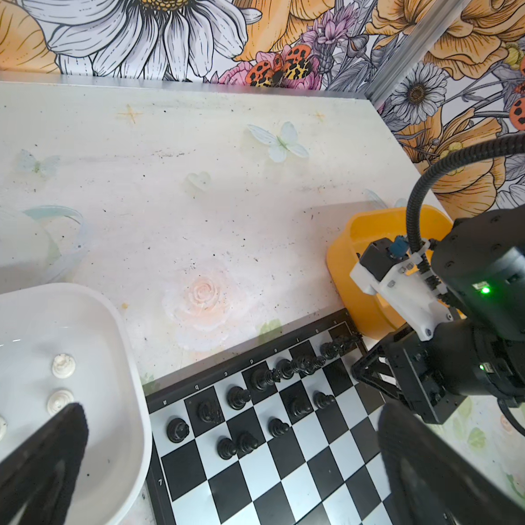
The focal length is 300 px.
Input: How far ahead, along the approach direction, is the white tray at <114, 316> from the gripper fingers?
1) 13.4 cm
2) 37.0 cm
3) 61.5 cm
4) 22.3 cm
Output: 1
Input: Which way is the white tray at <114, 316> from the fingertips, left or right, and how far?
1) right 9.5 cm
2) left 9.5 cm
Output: 2
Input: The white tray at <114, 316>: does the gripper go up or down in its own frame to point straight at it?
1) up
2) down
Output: 2
